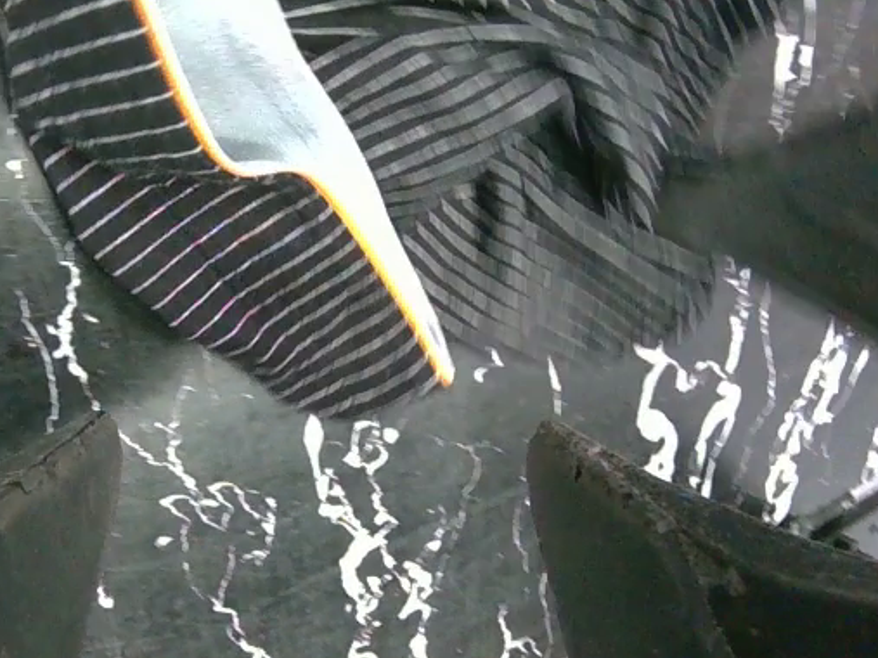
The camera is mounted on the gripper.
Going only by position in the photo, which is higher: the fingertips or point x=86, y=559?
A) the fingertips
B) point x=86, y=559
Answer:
A
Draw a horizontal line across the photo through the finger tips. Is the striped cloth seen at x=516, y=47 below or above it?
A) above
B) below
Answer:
A
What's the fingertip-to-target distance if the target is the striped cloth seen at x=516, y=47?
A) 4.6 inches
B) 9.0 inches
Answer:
A
